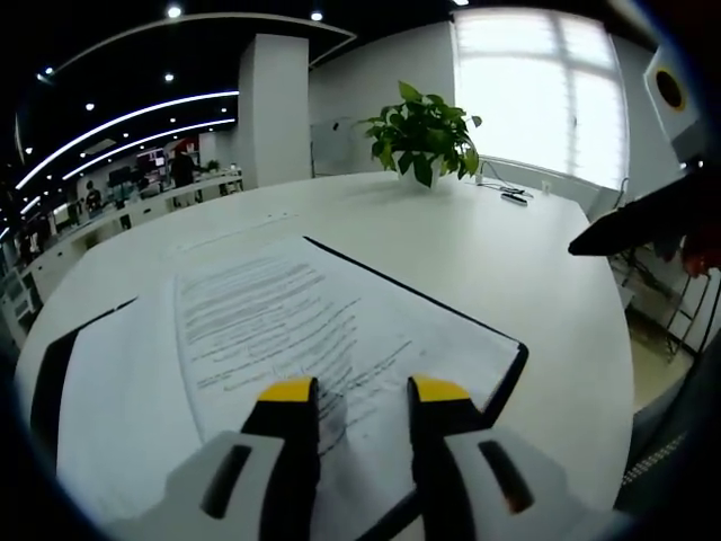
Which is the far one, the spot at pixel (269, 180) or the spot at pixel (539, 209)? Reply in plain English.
Comparing the spot at pixel (539, 209) and the spot at pixel (269, 180), the more distant object is the spot at pixel (269, 180).
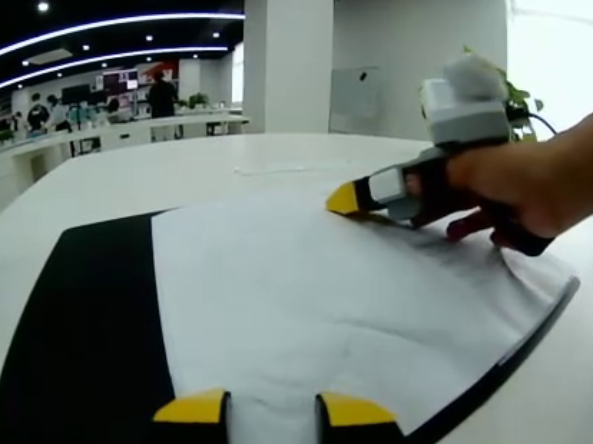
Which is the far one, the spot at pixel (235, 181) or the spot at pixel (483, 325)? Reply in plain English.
Comparing the spot at pixel (483, 325) and the spot at pixel (235, 181), the more distant object is the spot at pixel (235, 181).
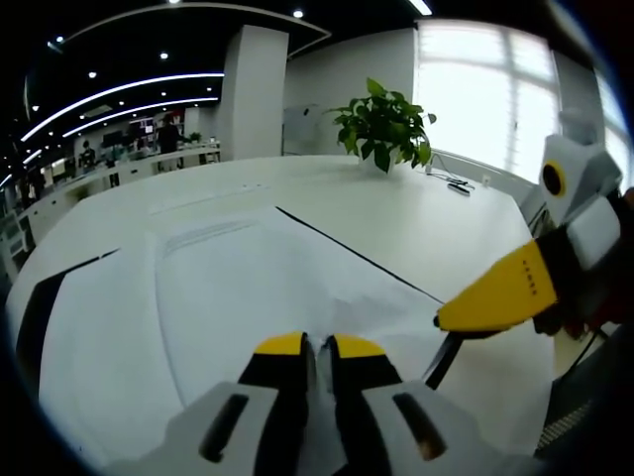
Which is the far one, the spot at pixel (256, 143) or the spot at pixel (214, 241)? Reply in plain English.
Comparing the spot at pixel (214, 241) and the spot at pixel (256, 143), the more distant object is the spot at pixel (256, 143).
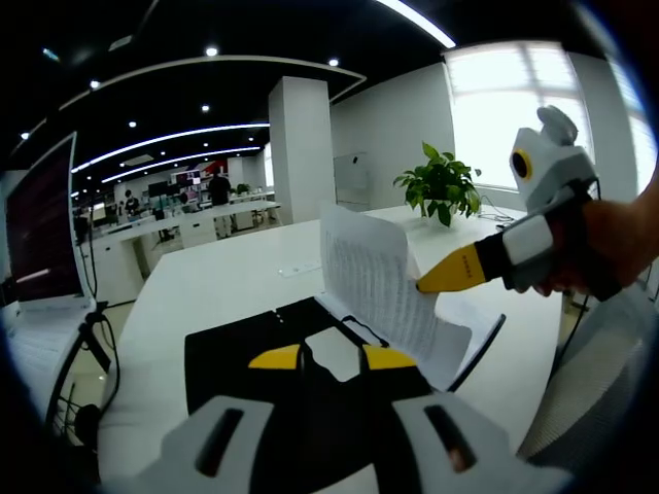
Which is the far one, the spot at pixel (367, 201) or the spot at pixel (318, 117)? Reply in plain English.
Comparing the spot at pixel (318, 117) and the spot at pixel (367, 201), the more distant object is the spot at pixel (367, 201).
